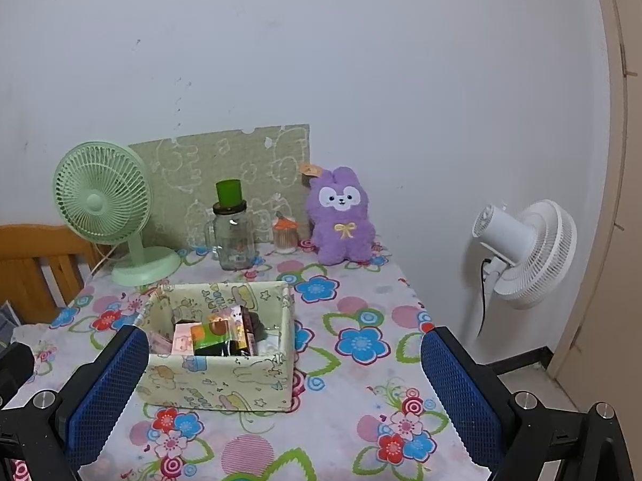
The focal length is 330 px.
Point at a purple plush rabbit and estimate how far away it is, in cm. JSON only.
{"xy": [344, 234], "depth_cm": 68.2}
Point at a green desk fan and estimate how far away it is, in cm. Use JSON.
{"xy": [103, 198], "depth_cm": 54.9}
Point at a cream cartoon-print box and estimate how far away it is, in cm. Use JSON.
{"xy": [234, 383], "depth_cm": 33.6}
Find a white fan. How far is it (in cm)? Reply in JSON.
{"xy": [534, 243], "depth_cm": 62.7}
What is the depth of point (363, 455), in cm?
28.9
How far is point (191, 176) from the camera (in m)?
0.780
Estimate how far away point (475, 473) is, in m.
0.234
